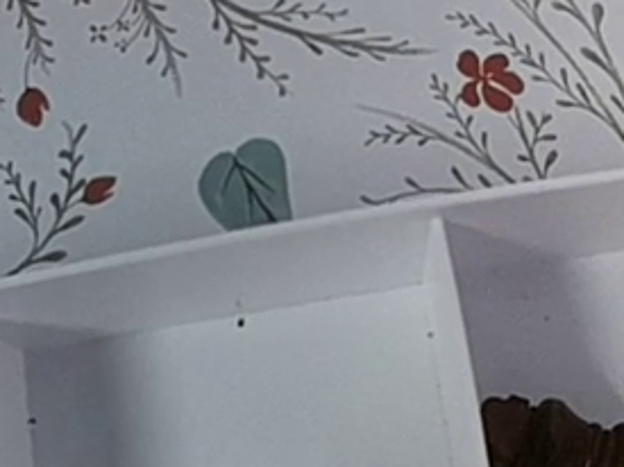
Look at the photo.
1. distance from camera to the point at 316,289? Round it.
13 centimeters.
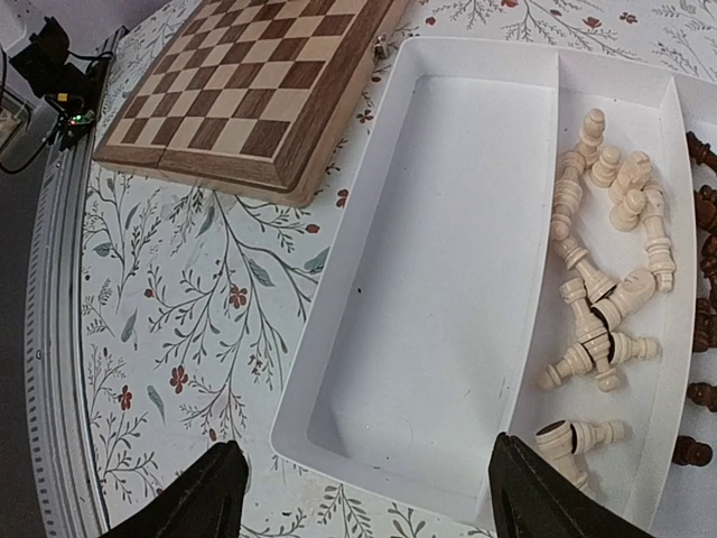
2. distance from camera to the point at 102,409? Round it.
25 centimeters.
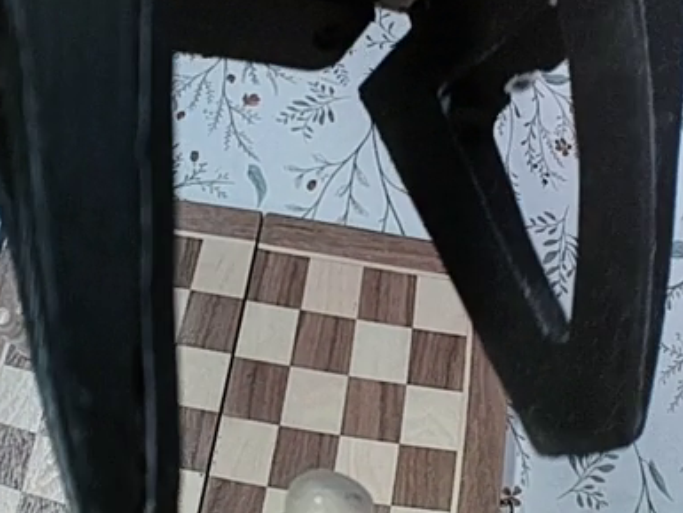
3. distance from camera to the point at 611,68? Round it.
7 centimeters.
